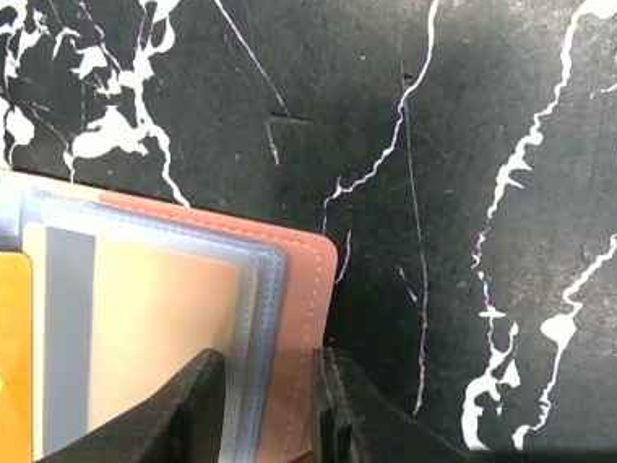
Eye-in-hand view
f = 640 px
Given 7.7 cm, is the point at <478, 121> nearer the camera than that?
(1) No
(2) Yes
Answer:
1
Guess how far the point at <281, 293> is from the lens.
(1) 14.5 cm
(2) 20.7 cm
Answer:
1
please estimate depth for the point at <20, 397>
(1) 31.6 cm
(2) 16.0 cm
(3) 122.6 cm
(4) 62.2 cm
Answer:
2
